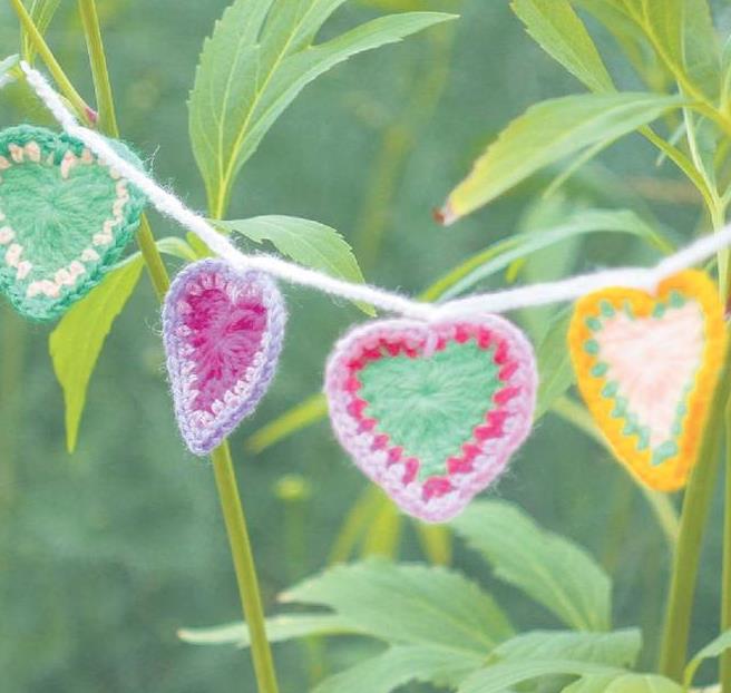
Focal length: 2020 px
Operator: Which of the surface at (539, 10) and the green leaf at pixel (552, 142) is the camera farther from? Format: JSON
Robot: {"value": "surface at (539, 10)"}
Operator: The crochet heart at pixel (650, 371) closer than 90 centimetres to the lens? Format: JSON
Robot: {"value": true}
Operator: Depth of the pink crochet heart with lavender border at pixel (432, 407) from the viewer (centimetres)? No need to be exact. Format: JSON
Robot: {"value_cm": 60}
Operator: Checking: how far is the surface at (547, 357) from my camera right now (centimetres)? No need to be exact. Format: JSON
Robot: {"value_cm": 75}
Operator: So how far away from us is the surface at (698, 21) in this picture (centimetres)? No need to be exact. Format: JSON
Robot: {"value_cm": 66}
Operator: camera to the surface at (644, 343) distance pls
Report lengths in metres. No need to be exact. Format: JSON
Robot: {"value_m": 0.57}
